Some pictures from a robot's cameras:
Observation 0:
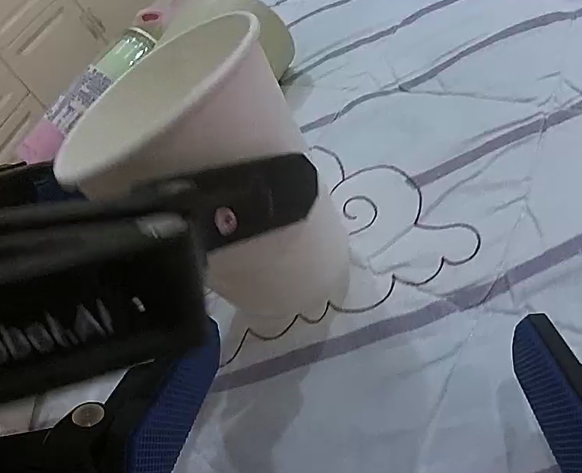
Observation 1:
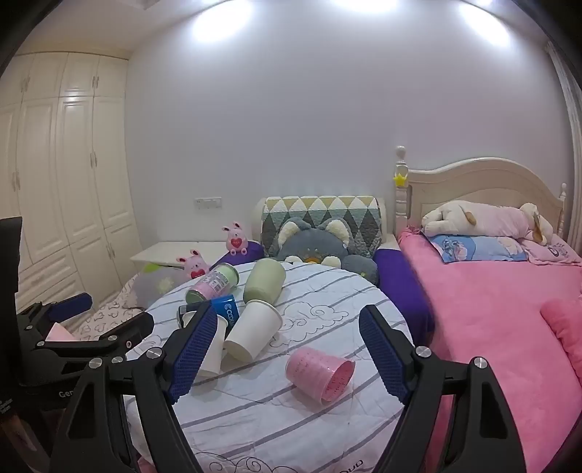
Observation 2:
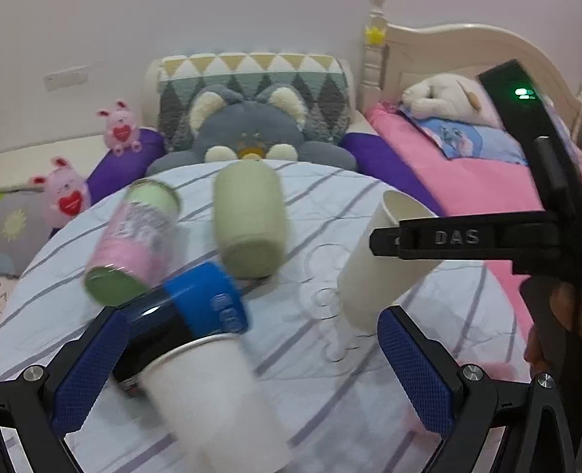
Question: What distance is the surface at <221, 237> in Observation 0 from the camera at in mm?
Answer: roughly 100 millimetres

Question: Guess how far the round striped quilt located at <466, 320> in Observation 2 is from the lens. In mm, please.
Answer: roughly 251 millimetres

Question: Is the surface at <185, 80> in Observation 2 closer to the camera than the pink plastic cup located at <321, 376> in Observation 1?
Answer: no

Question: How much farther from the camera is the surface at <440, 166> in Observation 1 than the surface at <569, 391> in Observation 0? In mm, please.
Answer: 943 millimetres

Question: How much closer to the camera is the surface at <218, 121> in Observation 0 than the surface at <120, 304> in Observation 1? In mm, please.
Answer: 1056 millimetres

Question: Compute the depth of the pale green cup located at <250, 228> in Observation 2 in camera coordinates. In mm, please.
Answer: roughly 249 millimetres

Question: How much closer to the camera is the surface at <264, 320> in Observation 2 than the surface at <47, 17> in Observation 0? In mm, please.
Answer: 1317 millimetres

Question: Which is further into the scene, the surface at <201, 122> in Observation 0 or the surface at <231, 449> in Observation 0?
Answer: the surface at <231, 449> in Observation 0

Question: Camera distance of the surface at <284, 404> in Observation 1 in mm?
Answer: roughly 231 millimetres

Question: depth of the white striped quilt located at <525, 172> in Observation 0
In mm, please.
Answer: roughly 159 millimetres

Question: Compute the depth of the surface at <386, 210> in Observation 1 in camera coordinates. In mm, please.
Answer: roughly 1206 millimetres

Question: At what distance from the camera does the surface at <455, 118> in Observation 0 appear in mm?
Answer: roughly 192 millimetres

